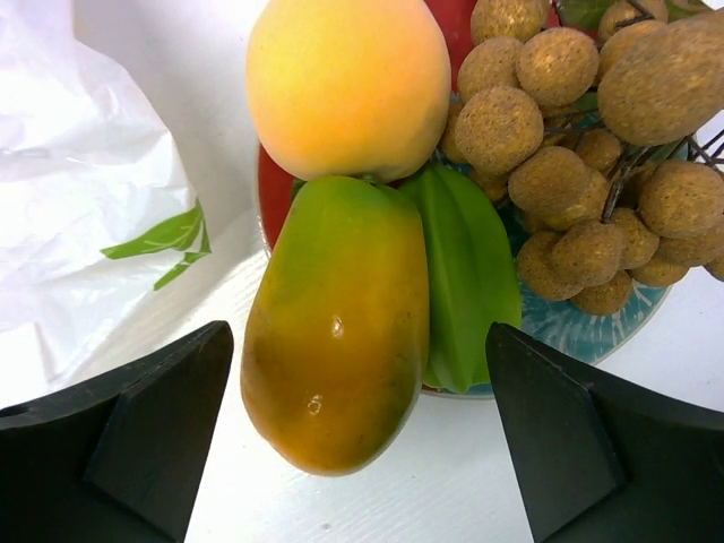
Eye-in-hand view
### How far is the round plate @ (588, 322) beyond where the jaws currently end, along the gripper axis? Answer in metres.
0.037 m

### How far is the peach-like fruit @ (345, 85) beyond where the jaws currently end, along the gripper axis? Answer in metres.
0.045 m

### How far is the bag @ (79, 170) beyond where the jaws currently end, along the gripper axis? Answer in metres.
0.047 m

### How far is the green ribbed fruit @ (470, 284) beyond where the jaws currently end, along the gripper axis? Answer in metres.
0.020 m

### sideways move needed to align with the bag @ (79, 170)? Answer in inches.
left 3.9 in

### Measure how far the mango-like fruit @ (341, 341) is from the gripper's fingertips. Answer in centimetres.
2.4 cm

